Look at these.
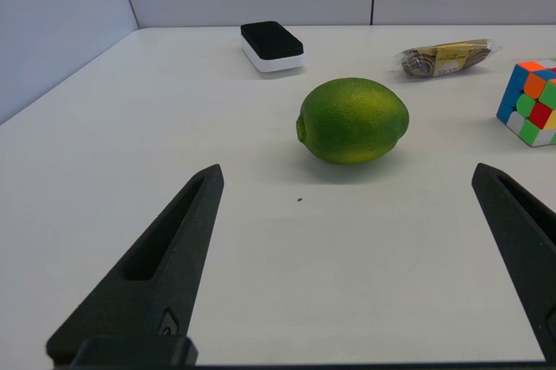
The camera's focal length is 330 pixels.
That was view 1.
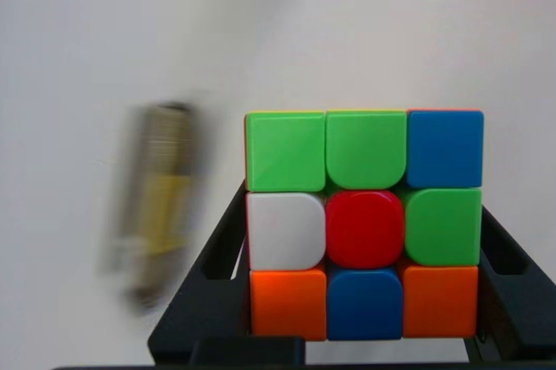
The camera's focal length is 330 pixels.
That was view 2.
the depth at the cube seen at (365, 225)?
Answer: 8.1 cm
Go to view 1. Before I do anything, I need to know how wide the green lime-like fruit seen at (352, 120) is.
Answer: 8.6 cm
